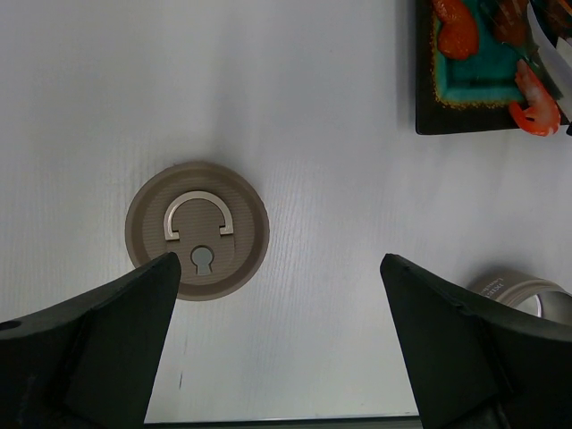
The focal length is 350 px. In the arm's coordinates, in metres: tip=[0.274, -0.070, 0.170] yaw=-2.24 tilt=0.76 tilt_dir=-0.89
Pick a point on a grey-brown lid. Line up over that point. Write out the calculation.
Grey-brown lid: at (197, 210)
Where the gripper would land: (248, 217)
Gap right in the image ≈ -0.041 m
Gap up in the image ≈ 0.006 m
Image right, in the arm's axes = (cos(yaw), sin(yaw)) = (cos(-2.24), sin(-2.24)) = (-0.620, -0.784)
Image up, in the arm's axes = (-sin(yaw), cos(yaw)) = (0.784, -0.620)
Move = gap right × image right + gap up × image up = -0.041 × (-0.620, -0.784) + 0.006 × (0.784, -0.620) = (0.030, 0.028) m
Goal = tip + move = (0.274, -0.070) + (0.030, 0.028) = (0.304, -0.042) m
Length of the move = √(0.030² + 0.028²) = 0.041 m
Lined up before the move (within 0.02 m)? 0.041 ≥ 0.02, so no
